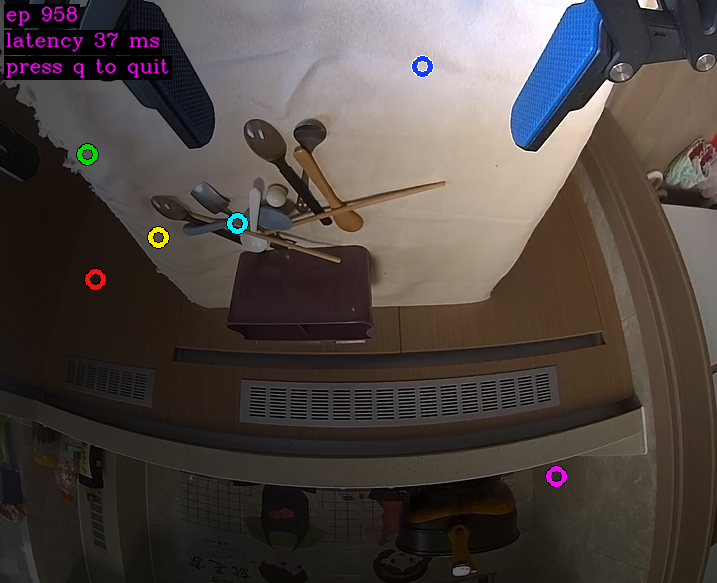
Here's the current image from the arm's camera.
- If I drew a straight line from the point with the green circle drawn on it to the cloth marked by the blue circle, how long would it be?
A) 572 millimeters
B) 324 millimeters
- B
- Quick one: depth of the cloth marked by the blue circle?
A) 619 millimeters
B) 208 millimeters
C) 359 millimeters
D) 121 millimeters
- B
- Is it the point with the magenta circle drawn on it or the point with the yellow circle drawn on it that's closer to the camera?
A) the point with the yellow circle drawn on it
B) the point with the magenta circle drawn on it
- A
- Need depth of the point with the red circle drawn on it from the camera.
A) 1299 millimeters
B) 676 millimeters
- B
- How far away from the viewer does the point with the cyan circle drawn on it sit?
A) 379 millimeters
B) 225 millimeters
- A
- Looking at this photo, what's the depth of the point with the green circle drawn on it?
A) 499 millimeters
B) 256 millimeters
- B
